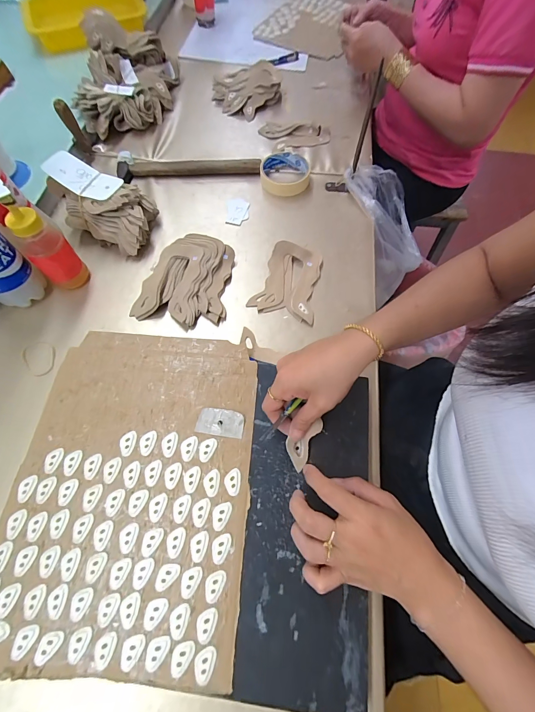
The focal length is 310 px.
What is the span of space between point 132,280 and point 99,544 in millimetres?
334

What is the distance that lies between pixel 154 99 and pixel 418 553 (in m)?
0.819

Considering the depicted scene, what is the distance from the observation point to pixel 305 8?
2.688 ft

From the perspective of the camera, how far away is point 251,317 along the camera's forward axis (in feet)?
1.443

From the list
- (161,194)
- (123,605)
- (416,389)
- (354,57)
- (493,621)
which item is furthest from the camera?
(354,57)

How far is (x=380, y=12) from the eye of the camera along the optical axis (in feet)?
1.985

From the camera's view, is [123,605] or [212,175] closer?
[123,605]

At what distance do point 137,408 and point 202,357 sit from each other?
94 mm

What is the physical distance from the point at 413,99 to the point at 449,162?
176mm

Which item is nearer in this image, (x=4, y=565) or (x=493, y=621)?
(x=493, y=621)

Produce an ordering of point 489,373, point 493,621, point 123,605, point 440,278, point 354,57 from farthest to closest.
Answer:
1. point 354,57
2. point 440,278
3. point 123,605
4. point 493,621
5. point 489,373

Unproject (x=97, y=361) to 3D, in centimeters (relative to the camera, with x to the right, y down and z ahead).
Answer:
(-20.7, 0.6, 38.1)

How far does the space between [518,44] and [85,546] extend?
0.862m

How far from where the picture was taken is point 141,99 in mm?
565

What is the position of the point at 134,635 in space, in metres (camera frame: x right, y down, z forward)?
(-0.116, 0.243, 0.279)

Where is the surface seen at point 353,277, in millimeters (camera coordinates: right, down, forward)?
(128, -119, 467)

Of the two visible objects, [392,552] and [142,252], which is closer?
[392,552]

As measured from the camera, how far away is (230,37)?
75.4 cm

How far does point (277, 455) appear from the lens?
0.345 metres

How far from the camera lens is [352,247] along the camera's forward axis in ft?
1.624

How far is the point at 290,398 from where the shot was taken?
1.034 ft

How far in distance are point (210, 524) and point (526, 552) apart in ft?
0.819

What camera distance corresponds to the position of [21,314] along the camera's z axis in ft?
1.417
